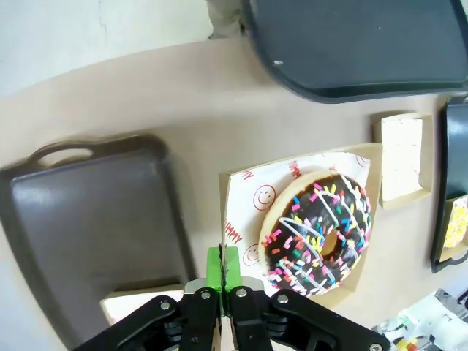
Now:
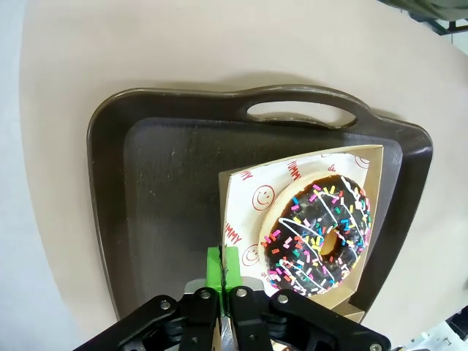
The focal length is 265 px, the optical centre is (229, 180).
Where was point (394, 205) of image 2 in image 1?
[169, 198]
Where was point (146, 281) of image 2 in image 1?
[36, 270]
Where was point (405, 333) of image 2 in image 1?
hidden
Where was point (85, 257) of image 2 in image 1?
[9, 259]
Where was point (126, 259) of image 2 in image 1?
[23, 257]
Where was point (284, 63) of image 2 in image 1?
[52, 134]
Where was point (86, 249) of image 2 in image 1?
[8, 254]
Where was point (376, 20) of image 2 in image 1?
[101, 74]
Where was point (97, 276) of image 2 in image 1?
[17, 270]
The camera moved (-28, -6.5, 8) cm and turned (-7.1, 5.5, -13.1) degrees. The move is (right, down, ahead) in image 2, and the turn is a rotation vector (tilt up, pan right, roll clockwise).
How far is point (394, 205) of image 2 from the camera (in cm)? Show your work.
Match in image 1: (169, 198)
Lens distortion: too large to triangulate
Depth by eye ≈ 24.2 cm
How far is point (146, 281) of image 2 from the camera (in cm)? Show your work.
Match in image 1: (36, 270)
Lens distortion: too large to triangulate
Depth by eye ≈ 22.4 cm
